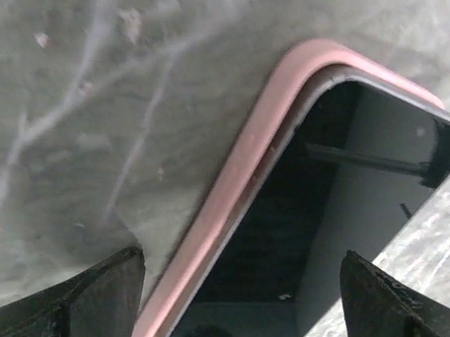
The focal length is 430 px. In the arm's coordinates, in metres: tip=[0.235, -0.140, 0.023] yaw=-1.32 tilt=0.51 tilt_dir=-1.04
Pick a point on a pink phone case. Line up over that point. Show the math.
Pink phone case: pixel (318, 53)
Spot straight below the gripper: (235, 249)
Offset right in the image ≈ 0.027 m
Offset up in the image ≈ 0.065 m
Image right, in the arm's axes = (cos(yaw), sin(yaw)) = (cos(-1.32), sin(-1.32)) = (0.248, -0.969)
Image up, in the arm's axes = (-sin(yaw), cos(yaw)) = (0.969, 0.248)
Move = offset right · image right + offset up · image up = 0.027 · (0.248, -0.969) + 0.065 · (0.969, 0.248) = (0.070, -0.010) m
New position = tip + move = (0.235, -0.140) + (0.070, -0.010) = (0.305, -0.150) m
Length of the move = √(0.070² + (-0.010)²) = 0.071 m
Lined up already (within 0.02 m)? 0.071 ≥ 0.02, so no
